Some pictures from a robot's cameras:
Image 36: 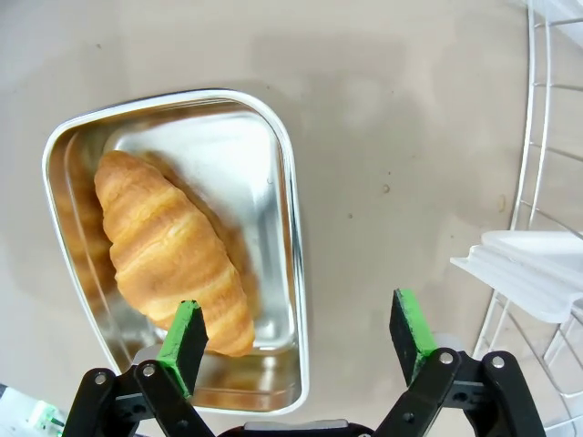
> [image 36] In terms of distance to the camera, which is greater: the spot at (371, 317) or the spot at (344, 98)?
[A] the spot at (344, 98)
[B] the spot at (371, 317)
B
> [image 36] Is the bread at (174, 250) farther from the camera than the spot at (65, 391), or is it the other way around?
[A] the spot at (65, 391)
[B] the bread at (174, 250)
A
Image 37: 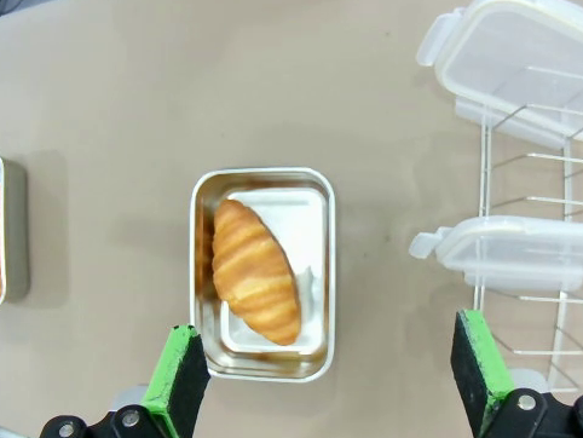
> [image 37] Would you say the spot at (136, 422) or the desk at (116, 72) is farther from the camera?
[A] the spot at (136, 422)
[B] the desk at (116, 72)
B
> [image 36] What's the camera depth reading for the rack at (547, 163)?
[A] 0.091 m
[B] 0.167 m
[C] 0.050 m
B
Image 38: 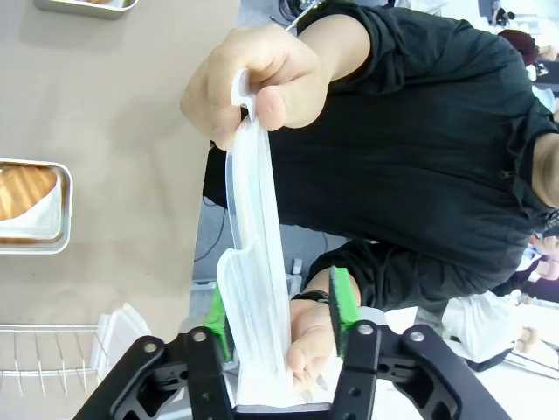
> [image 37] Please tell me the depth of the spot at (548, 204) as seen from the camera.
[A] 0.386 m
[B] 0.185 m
A
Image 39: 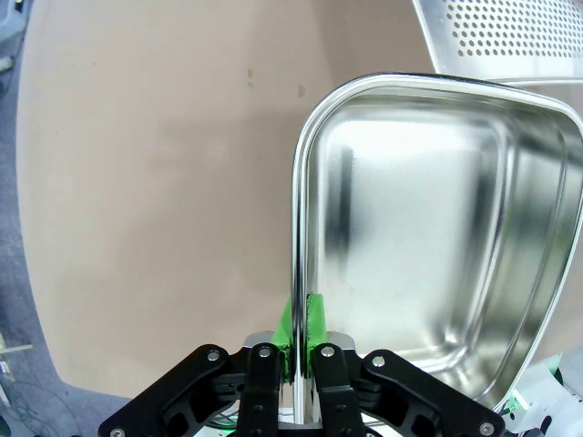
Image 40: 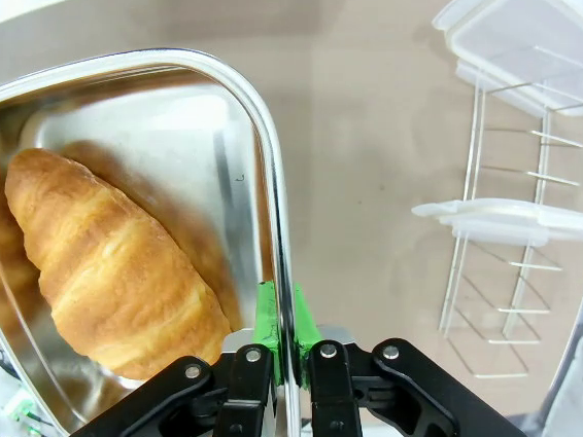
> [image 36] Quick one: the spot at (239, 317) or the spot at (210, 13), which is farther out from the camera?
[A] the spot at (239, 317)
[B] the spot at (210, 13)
A
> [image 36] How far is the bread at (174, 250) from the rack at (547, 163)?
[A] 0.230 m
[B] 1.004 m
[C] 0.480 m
A
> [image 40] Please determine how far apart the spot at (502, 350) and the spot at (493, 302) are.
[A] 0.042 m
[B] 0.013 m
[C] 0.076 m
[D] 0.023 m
C
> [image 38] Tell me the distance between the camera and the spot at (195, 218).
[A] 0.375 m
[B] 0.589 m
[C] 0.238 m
B
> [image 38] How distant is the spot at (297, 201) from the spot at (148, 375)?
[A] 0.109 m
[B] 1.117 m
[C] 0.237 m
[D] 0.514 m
D
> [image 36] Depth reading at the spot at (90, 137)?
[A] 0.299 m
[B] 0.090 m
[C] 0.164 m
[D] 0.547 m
C
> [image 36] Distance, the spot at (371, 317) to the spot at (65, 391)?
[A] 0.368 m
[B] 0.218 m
A
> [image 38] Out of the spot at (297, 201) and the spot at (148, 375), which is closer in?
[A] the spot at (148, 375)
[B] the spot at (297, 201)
A
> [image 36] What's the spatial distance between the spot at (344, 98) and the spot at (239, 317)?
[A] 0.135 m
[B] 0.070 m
A
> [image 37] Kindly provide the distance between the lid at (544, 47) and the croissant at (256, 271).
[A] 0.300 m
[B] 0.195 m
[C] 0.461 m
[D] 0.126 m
A
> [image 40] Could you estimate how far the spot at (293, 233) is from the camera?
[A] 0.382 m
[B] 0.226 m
A
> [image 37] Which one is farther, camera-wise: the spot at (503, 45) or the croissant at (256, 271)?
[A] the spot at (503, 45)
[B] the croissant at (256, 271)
B
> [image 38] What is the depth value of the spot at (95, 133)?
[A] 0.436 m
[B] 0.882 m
A
